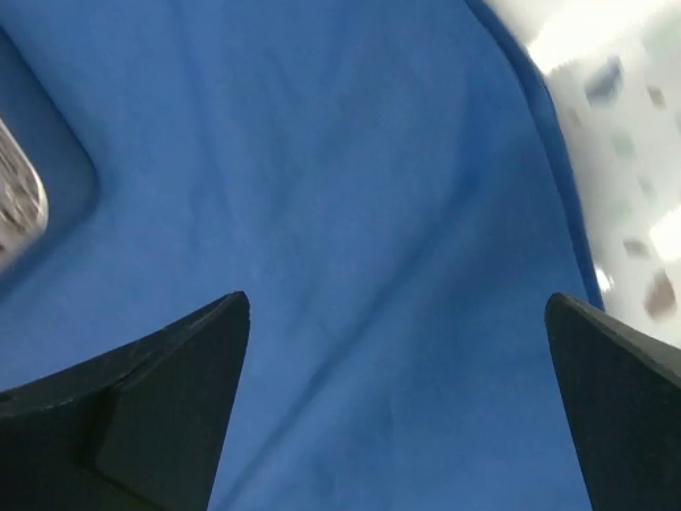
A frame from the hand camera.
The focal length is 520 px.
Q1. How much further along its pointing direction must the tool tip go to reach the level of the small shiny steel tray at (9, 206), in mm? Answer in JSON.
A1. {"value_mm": 136}

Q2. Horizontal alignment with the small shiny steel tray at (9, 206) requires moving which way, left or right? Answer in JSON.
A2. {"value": "left"}

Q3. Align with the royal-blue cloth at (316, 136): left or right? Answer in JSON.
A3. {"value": "left"}

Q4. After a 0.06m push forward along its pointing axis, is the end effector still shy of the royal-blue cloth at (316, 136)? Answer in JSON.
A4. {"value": true}

